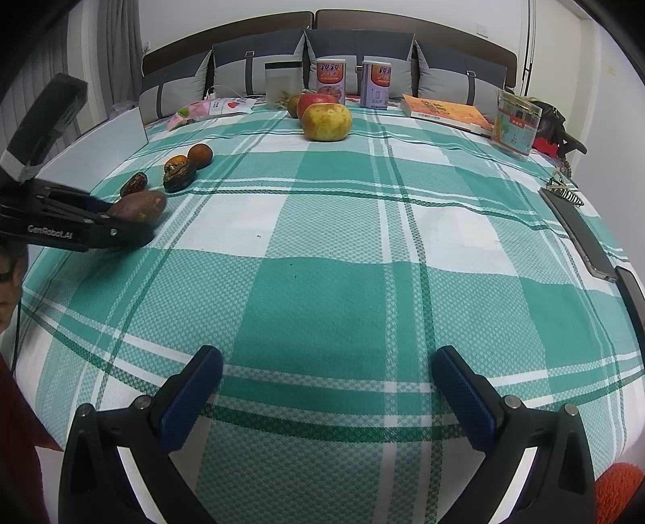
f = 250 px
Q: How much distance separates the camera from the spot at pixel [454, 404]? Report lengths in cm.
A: ~7.8 cm
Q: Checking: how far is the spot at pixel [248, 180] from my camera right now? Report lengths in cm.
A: ~21.9 cm
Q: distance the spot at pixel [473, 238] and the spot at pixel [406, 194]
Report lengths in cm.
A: ~7.1 cm
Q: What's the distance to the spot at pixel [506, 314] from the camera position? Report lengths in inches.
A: ~4.8 in
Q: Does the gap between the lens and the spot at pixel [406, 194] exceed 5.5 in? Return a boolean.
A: True
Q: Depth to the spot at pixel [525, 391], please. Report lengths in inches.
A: ~3.5 in
